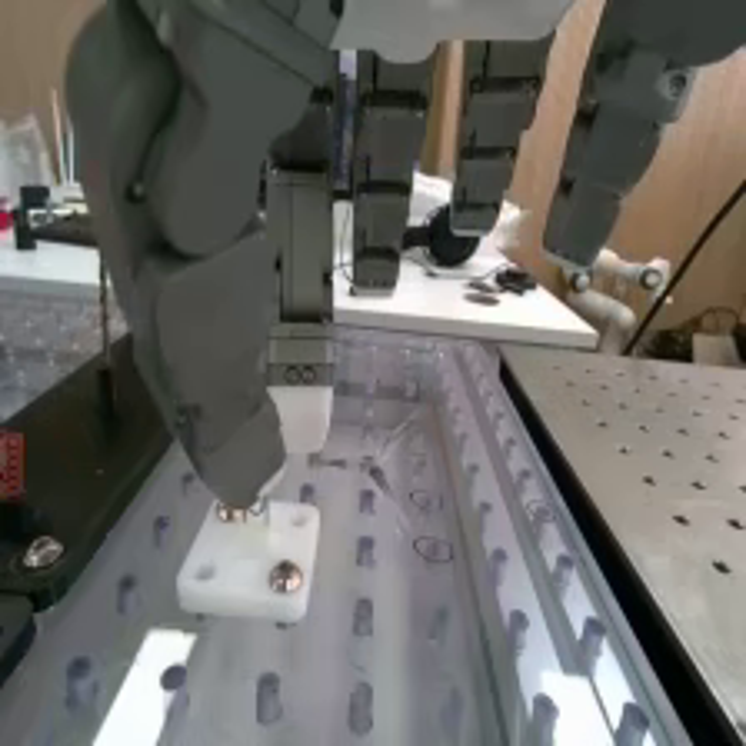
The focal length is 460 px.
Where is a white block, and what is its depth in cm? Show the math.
Position in the image: (228, 571)
Edge pixels: (190, 552), (313, 565)
Size in the image = √((313 − 190)² + (565 − 552)²) = 124 px
Physical size ≈ 3.9 cm
Depth = focal length × physical size / size in the image = 460 × 3.9 / 124 = 14.5 cm
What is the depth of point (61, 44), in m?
2.33
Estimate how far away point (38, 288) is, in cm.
62.9
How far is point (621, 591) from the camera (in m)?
0.17
